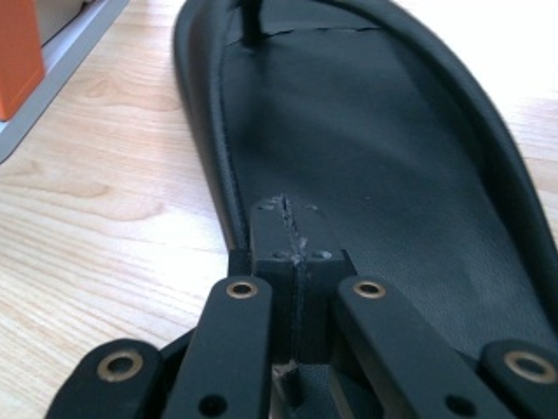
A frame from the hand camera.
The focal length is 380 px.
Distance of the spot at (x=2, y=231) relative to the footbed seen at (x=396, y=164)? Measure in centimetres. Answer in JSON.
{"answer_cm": 19.3}
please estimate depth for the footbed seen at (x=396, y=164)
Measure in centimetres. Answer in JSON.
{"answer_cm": 17.1}
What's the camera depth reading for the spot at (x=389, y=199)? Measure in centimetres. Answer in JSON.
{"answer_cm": 16.2}
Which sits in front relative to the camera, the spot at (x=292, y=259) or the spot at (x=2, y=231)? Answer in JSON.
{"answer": "spot at (x=292, y=259)"}
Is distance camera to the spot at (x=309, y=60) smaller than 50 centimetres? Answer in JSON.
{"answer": true}
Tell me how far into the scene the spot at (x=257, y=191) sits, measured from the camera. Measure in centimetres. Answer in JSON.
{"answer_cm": 17.4}
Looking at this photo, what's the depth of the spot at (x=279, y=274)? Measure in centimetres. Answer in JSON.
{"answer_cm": 8.0}
